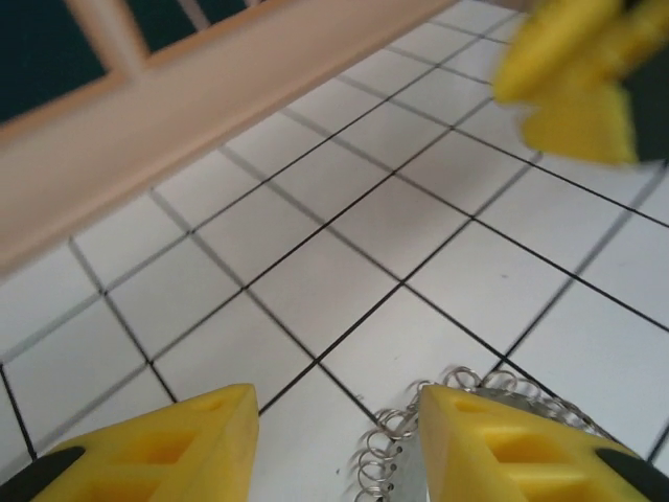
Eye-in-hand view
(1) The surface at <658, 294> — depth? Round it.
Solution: 32cm, roughly.
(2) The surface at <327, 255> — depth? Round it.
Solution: 39cm, roughly.
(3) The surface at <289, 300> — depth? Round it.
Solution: 36cm, roughly.
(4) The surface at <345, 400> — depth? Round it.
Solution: 30cm, roughly.
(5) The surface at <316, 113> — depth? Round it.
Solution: 53cm, roughly.
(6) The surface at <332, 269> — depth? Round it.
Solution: 38cm, roughly.
